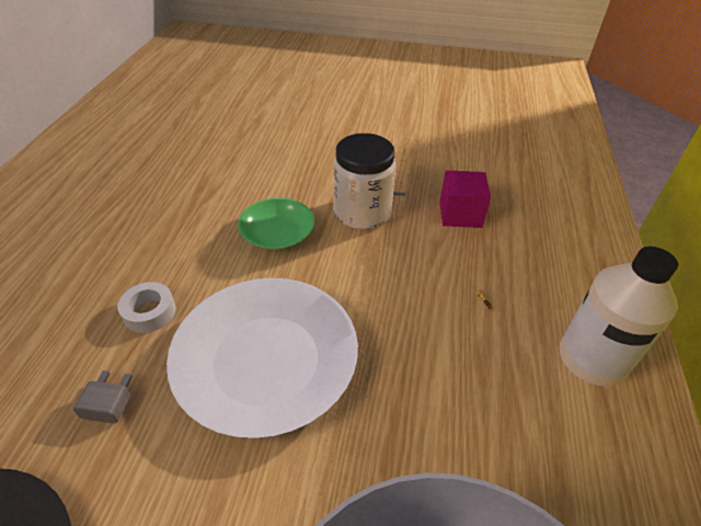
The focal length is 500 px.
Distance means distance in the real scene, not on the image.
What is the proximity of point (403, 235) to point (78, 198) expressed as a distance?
43.1cm

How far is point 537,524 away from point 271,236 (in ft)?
1.380

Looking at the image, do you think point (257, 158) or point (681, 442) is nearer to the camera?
point (681, 442)

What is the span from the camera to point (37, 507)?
14.97 inches

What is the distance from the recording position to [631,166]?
7.647 feet

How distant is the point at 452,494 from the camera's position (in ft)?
1.037

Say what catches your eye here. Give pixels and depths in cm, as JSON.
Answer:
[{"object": "plate", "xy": [262, 357], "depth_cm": 48.7}, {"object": "cube", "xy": [464, 198], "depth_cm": 60.0}, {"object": "jar", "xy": [364, 180], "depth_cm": 56.7}, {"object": "bottle", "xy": [621, 318], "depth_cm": 41.4}]

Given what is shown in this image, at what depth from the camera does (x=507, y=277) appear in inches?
22.58

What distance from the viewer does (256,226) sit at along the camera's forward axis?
24.44 inches

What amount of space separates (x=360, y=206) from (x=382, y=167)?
5.6 centimetres

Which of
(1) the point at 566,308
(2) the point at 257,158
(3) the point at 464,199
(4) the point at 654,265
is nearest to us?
(4) the point at 654,265

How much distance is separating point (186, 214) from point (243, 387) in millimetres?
275

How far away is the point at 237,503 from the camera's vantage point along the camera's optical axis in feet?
1.302

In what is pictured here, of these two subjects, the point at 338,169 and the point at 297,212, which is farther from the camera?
the point at 297,212

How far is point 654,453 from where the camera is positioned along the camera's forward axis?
43.2 cm

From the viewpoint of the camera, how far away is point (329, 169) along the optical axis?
0.715 meters

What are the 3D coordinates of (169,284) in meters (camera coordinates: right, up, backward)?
(-0.203, -0.024, -0.557)

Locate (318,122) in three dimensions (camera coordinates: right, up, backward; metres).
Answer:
(-0.052, 0.228, -0.805)
